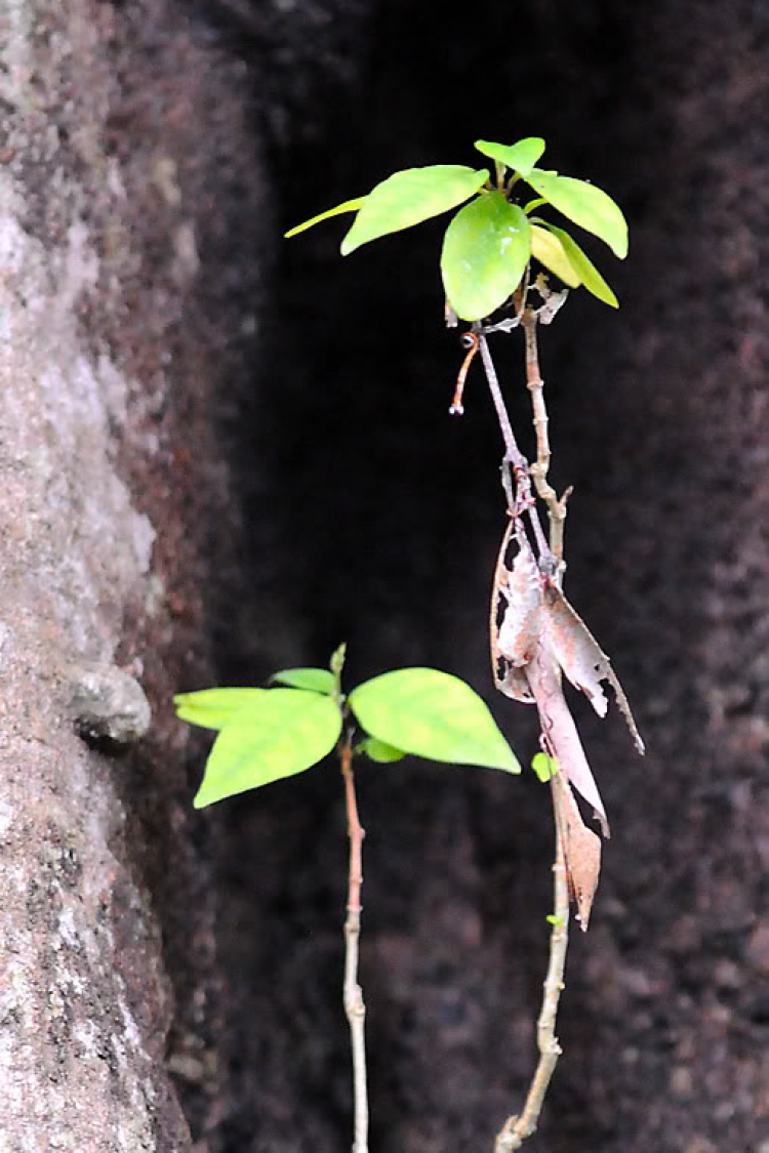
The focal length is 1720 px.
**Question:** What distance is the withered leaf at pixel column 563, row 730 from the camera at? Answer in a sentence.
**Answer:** The withered leaf at pixel column 563, row 730 appears at a camera distance of 18.7 inches.

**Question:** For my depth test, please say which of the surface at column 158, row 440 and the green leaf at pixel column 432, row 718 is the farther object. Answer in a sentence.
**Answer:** Of the surface at column 158, row 440 and the green leaf at pixel column 432, row 718, the camera is farther from the surface at column 158, row 440.

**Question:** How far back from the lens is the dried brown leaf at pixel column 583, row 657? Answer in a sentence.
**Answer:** Along the camera's viewing axis, the dried brown leaf at pixel column 583, row 657 is 18.8 inches out.

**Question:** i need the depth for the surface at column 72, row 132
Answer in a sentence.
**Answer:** The surface at column 72, row 132 has a depth from the camera of 22.9 inches.

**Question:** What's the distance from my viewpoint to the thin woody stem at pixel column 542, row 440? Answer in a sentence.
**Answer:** The thin woody stem at pixel column 542, row 440 lies at roughly 18.7 inches from the camera.

